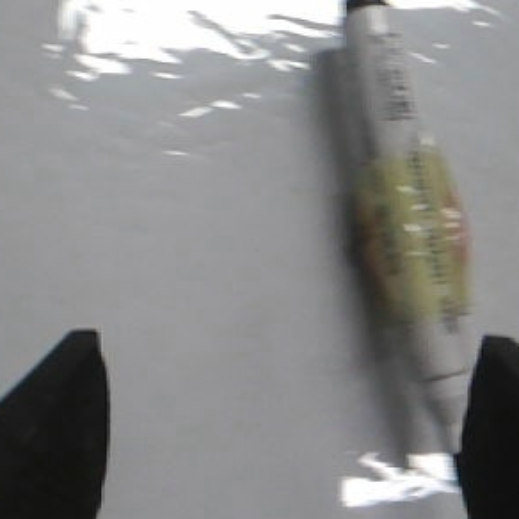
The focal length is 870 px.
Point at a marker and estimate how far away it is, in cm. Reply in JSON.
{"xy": [406, 203], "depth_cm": 23.3}
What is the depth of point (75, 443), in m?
0.097
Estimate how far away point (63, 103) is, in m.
0.236
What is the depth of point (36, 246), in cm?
22.7
